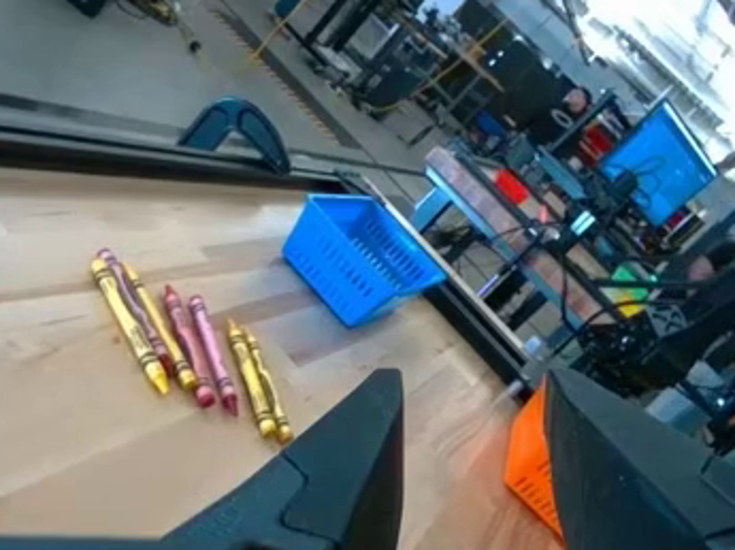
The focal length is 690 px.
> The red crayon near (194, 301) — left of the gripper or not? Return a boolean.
true
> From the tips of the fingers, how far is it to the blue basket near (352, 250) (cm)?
44.5
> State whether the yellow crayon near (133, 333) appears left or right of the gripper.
left
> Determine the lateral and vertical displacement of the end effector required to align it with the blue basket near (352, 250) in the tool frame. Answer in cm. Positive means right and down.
(-6.5, 10.5)
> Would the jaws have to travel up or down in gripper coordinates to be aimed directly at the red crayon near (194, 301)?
down
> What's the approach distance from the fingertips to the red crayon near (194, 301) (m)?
0.296
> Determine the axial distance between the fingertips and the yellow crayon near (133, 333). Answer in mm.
233
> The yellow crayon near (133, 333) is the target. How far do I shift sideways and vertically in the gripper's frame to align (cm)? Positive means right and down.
(-16.1, 9.1)
